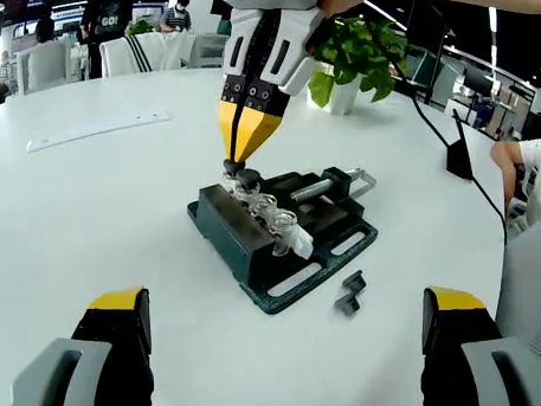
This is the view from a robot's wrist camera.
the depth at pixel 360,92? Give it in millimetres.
About 960 millimetres.
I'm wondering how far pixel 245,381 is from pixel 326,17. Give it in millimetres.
Straight line: 242 millimetres.
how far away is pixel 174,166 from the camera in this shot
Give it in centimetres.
30.1 centimetres or so.
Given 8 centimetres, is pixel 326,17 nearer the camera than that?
no
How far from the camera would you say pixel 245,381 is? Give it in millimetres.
Its depth is about 120 millimetres.
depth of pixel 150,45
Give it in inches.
29.0 inches from the camera.
